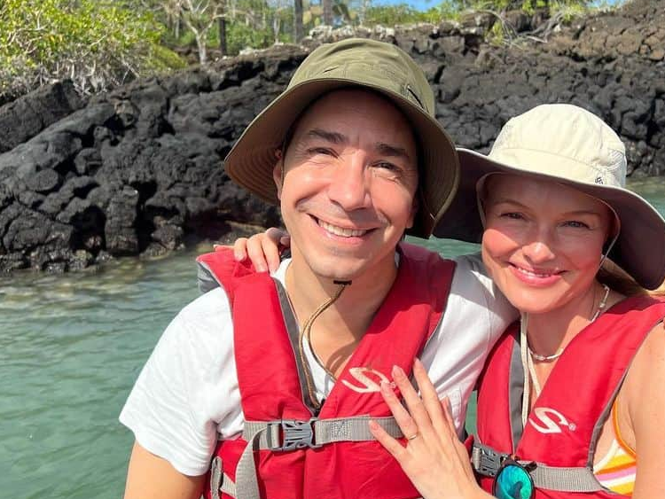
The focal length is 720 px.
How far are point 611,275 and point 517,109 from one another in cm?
1737

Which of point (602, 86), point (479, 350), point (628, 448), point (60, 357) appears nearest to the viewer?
point (628, 448)

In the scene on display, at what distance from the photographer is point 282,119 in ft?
6.89

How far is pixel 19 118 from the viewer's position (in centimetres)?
1503

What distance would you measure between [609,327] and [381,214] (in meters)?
0.70

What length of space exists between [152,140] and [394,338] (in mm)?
12389

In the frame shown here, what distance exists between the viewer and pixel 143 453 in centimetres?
202

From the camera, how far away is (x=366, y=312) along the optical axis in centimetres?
223

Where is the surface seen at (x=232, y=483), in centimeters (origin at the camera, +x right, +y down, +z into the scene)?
(-28, 66, 204)

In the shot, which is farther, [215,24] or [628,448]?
[215,24]

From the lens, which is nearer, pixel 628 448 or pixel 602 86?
pixel 628 448

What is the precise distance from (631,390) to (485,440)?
0.57 meters

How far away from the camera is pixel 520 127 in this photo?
81.2 inches

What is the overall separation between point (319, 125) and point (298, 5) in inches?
1210

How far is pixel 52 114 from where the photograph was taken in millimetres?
15223

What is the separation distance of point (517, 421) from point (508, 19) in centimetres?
2550

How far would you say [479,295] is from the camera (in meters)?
2.28

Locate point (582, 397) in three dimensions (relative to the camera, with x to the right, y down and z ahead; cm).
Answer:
(67, 40, 188)

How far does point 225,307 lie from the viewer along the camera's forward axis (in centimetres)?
209

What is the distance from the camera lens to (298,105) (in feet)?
6.77

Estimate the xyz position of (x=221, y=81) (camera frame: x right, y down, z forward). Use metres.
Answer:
(-2.45, -3.72, 16.53)

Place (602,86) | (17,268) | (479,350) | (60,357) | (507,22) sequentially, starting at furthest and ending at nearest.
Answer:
(507,22) > (602,86) > (17,268) > (60,357) > (479,350)

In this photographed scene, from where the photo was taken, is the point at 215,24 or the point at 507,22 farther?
the point at 215,24
